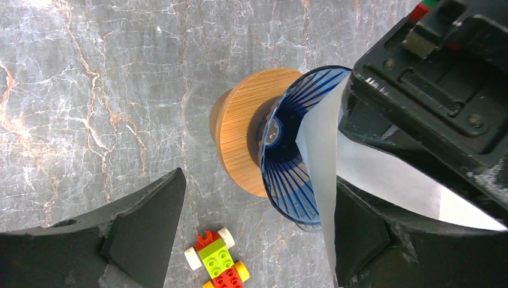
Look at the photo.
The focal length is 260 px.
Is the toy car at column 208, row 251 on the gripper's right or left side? Left.
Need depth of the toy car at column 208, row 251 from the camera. 31.1 centimetres.
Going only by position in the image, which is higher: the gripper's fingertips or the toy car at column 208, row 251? The gripper's fingertips.
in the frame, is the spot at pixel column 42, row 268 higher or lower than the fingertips Lower.
